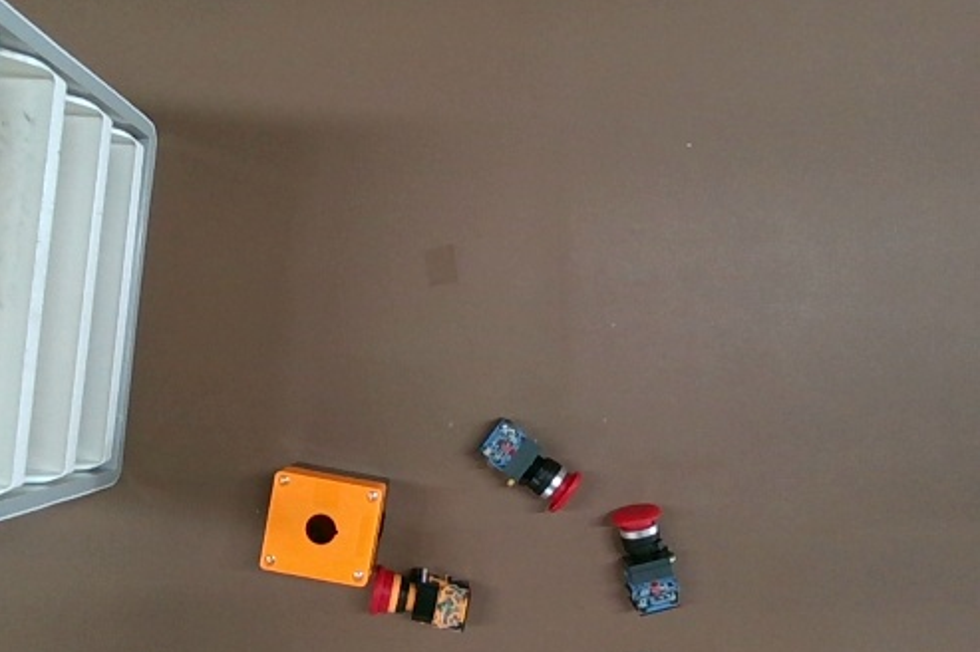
Checking: how far is the orange box at column 325, row 523 from my camera right now, in centimeters? -> About 55.2 centimetres.
Is the orange box at column 325, row 523 small enough across to fit a 10 centimetres opening? Yes or no? -> yes
